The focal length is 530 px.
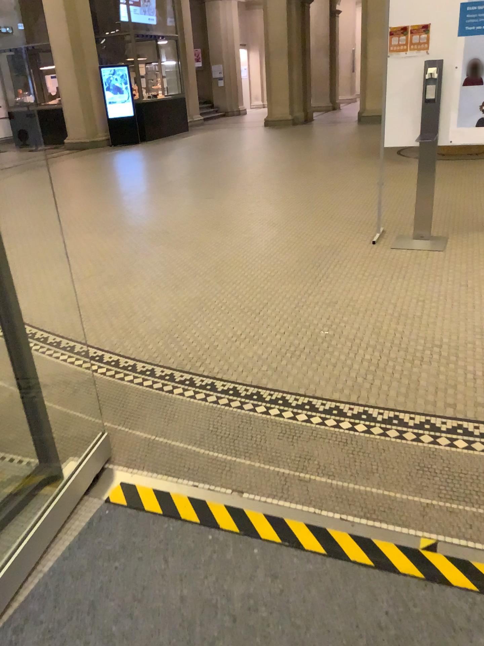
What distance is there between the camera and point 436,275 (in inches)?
145

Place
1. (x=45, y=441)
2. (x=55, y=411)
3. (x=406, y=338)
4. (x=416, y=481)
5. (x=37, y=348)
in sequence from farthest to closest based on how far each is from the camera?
1. (x=37, y=348)
2. (x=406, y=338)
3. (x=55, y=411)
4. (x=45, y=441)
5. (x=416, y=481)

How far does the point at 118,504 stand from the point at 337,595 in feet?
2.64

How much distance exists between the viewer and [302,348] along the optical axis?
2832 millimetres

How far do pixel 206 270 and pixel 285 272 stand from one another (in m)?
0.61

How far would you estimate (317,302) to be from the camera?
3373mm

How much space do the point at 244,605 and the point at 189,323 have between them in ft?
6.35

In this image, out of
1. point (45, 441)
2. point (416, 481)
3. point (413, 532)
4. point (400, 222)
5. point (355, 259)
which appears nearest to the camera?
point (413, 532)

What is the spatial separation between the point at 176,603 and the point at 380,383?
1.36 metres

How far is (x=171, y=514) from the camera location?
181cm

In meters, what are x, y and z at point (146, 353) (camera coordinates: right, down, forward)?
(-0.52, 0.20, 2.91)

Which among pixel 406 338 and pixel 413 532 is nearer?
pixel 413 532

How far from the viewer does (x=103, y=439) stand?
2.09m

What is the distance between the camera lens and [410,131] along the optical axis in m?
4.15

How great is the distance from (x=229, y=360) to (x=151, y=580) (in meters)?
1.33

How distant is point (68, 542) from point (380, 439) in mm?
1195

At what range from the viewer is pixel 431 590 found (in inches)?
57.8

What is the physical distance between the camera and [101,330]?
3230mm

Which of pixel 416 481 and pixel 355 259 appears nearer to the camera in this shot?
pixel 416 481

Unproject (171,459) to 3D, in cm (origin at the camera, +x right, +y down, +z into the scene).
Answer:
(-27, 56, 208)

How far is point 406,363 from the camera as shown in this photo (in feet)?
8.58

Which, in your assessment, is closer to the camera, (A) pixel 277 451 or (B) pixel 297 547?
(B) pixel 297 547

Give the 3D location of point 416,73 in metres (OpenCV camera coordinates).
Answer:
(1.31, -1.82, 4.00)
